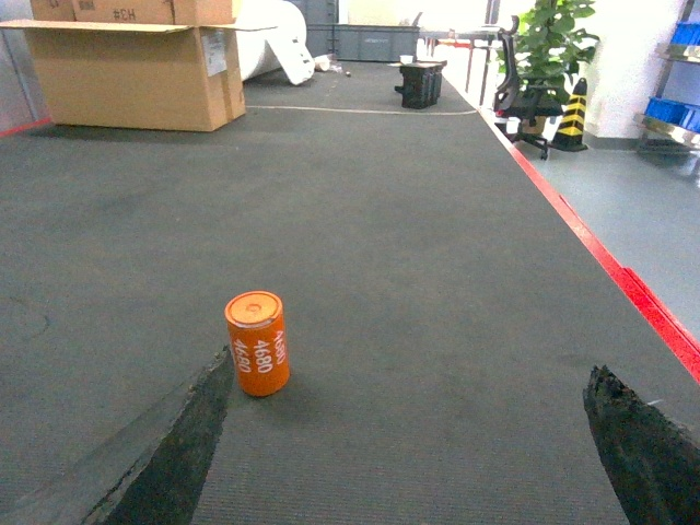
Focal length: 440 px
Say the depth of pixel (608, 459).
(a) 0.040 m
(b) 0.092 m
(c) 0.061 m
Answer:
b
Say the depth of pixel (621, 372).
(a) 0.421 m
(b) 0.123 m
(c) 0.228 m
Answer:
a
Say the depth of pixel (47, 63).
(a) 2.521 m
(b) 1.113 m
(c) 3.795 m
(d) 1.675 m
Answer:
b
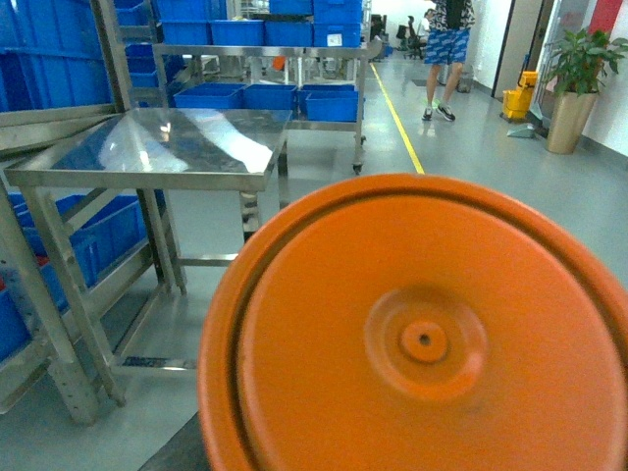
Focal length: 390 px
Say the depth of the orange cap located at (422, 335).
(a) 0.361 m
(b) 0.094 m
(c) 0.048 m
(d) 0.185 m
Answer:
b
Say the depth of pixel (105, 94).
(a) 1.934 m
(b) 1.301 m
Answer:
b
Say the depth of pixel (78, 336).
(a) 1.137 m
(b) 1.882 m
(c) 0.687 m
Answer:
a
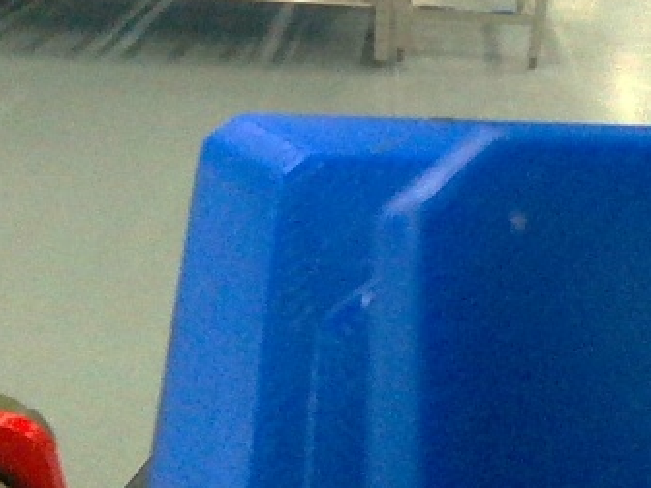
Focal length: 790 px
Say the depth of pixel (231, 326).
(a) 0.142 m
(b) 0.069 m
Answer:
b
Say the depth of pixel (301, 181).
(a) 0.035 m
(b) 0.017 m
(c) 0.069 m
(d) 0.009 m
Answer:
c
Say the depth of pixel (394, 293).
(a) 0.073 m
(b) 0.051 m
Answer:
b
